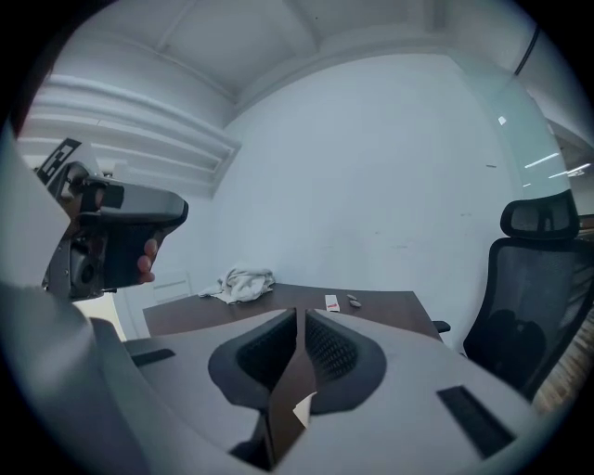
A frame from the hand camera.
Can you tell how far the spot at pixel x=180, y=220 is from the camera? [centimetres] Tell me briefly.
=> The spot at pixel x=180, y=220 appears at a camera distance of 12.1 centimetres.
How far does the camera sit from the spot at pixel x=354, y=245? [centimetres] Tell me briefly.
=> In this image, the depth of the spot at pixel x=354, y=245 is roughly 82.0 centimetres.
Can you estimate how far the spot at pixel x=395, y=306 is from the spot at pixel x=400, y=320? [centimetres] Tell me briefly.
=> Straight-line distance, the spot at pixel x=400, y=320 to the spot at pixel x=395, y=306: 12.2 centimetres.
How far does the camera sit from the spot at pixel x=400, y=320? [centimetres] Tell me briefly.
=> The spot at pixel x=400, y=320 has a depth from the camera of 43.6 centimetres.
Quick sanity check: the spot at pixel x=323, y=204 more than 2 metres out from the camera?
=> No.
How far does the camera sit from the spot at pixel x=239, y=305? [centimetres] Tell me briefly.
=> The spot at pixel x=239, y=305 is at a depth of 69.4 centimetres.
